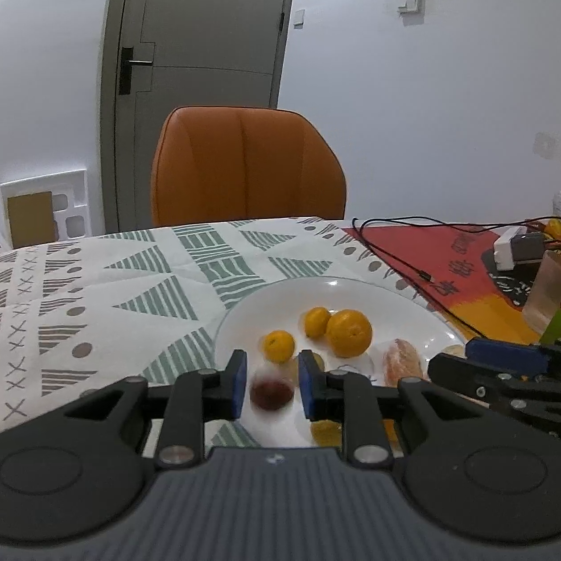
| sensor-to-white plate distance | 11.1 in |
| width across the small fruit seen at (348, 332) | 1.5 in |
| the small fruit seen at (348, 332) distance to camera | 10.1 in |
